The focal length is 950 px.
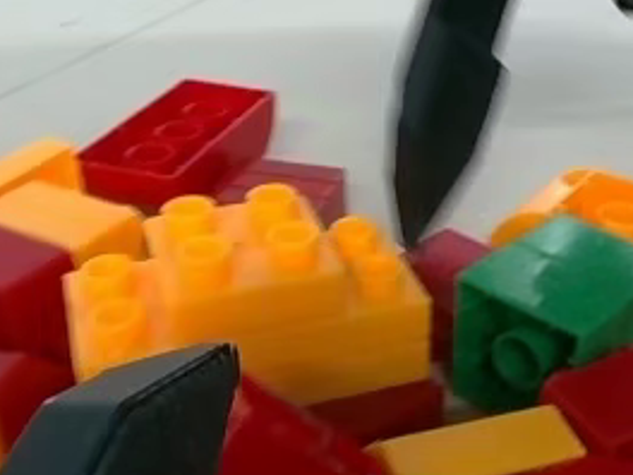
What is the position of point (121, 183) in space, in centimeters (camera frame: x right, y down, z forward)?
(-4.3, -1.2, 22.7)

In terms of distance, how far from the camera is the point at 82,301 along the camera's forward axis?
0.16 metres

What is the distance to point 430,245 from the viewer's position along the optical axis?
7.61 inches

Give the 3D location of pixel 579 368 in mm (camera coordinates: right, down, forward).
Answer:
(44, 22, 153)

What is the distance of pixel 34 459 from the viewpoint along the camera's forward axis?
7.3 cm

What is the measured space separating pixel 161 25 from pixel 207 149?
0.18 meters

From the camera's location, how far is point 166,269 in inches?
6.22

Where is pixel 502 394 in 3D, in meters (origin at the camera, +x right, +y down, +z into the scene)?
(0.035, 0.029, 0.173)

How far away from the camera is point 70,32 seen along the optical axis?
15.36 inches

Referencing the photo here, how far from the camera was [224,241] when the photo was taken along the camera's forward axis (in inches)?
6.22

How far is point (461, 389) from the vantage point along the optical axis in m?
0.18

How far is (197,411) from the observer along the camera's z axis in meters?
0.09

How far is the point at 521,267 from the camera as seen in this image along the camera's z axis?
16.8cm
